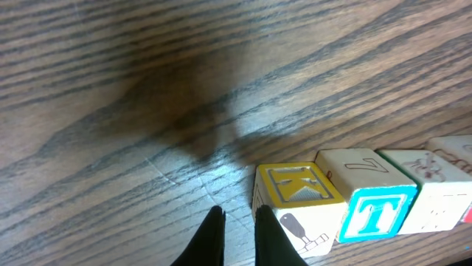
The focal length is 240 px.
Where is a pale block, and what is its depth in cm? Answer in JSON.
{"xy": [443, 200], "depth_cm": 10.1}
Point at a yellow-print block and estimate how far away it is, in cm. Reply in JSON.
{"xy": [299, 185], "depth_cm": 9.9}
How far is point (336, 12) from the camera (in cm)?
8.9
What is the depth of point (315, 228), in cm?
9.3
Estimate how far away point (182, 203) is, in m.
0.117
